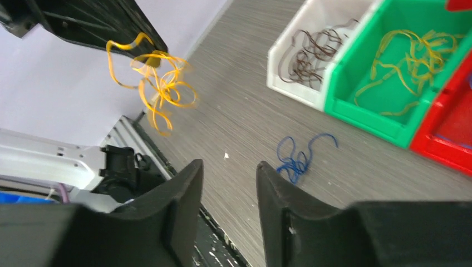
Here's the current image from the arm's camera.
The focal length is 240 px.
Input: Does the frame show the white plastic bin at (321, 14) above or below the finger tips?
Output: above
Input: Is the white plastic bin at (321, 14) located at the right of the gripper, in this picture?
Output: yes
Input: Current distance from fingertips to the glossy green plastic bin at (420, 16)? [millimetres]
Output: 358 millimetres
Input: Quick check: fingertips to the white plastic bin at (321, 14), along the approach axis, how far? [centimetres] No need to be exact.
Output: 36 centimetres
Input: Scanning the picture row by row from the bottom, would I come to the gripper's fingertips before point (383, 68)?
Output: yes
